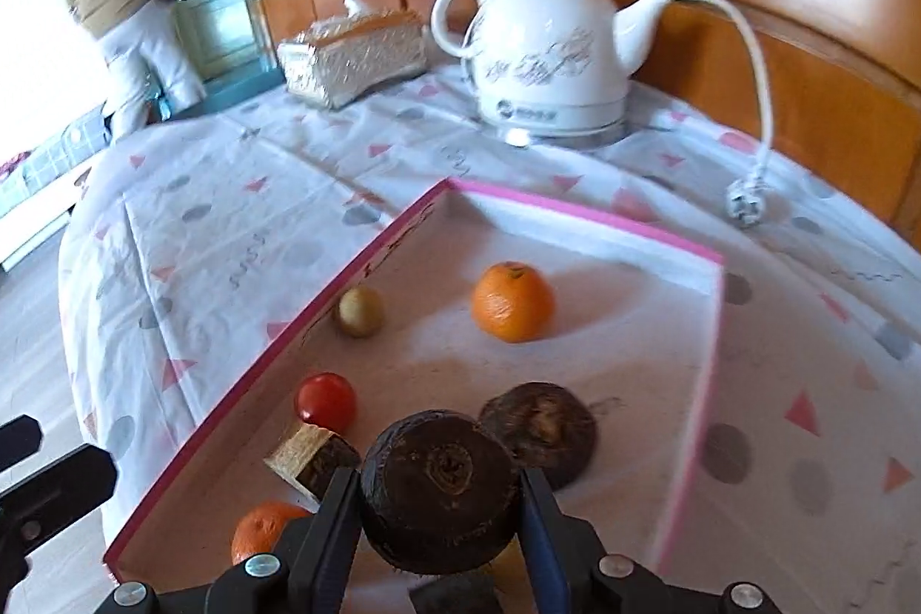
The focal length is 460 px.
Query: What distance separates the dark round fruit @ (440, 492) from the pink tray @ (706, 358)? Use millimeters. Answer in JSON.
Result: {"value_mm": 149}
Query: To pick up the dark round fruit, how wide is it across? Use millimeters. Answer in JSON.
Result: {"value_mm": 38}
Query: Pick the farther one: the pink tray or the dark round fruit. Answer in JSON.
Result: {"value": "pink tray"}
